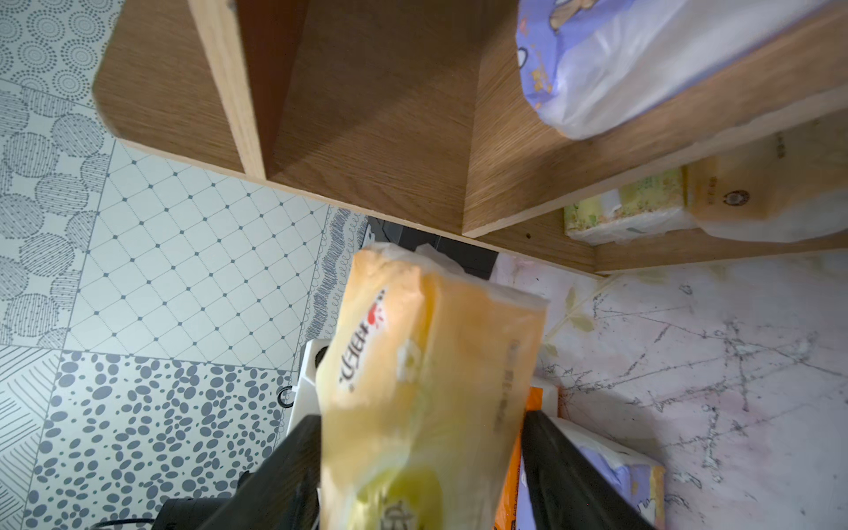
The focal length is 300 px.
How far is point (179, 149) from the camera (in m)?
0.17
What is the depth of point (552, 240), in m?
0.28
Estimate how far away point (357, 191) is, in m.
0.21
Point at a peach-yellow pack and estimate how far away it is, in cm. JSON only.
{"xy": [425, 370], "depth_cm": 7.5}
